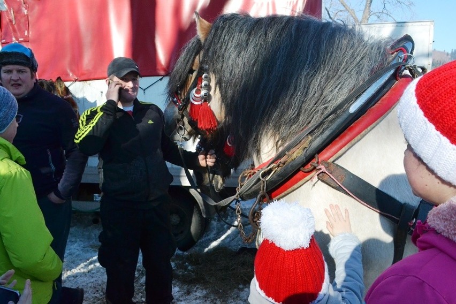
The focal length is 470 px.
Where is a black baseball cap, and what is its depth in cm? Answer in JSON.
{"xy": [122, 67], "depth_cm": 249.2}
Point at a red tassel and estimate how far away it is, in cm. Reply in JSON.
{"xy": [206, 118], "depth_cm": 217.6}
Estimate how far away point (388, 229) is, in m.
1.638
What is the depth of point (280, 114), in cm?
183.7
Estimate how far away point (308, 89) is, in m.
1.800
